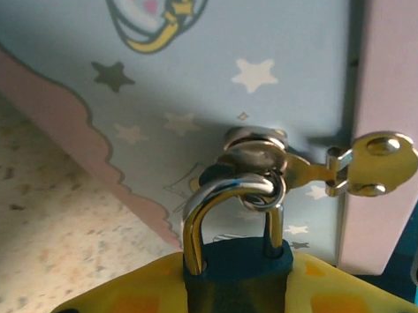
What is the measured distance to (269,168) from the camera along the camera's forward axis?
65 mm

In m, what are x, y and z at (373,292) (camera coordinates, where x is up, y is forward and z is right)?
(-0.028, 0.068, 0.033)

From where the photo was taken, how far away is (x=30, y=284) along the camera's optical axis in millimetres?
105

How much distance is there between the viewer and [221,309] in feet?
0.24

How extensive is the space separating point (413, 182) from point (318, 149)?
2.1cm

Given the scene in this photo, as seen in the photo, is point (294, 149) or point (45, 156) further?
point (45, 156)

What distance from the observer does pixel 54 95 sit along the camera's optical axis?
0.07 metres

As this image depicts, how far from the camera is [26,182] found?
0.10m

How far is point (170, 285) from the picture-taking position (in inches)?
2.91

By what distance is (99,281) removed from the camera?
5.25 inches

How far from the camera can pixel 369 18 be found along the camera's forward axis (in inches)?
1.53

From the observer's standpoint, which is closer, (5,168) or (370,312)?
(370,312)

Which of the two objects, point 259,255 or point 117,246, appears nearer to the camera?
point 259,255

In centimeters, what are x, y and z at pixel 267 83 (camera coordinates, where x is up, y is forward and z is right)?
(1.1, 5.4, 0.9)

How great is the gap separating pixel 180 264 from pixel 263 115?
0.04 m

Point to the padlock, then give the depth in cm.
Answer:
(237, 289), 7.2 cm
